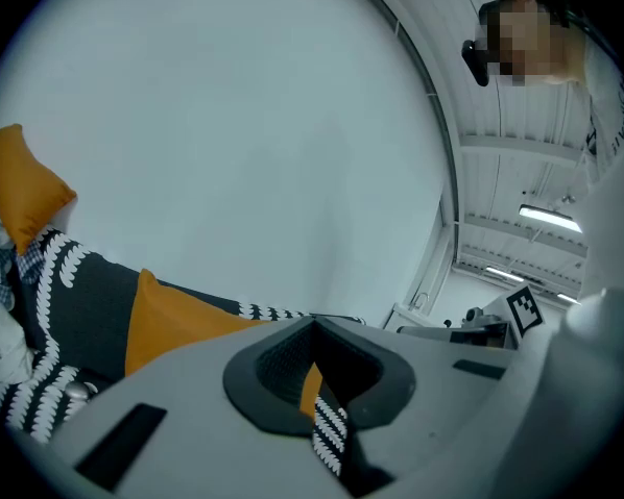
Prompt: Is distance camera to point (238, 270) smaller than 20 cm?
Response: Nope

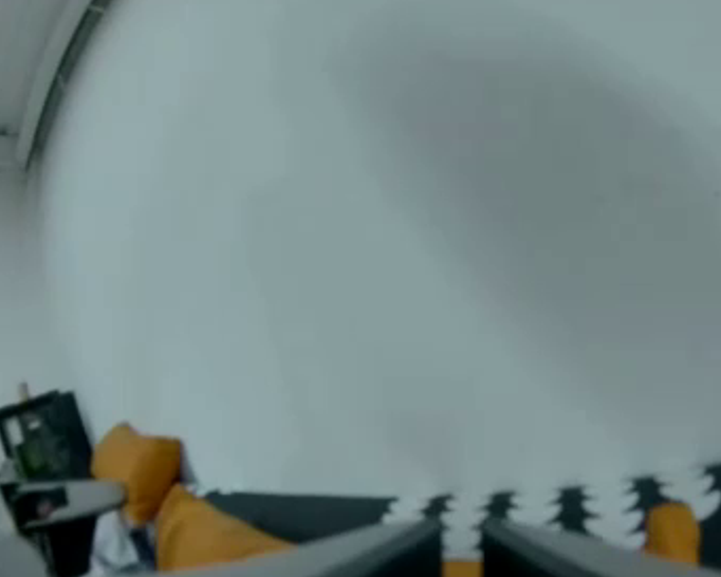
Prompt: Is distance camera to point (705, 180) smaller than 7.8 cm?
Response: Nope

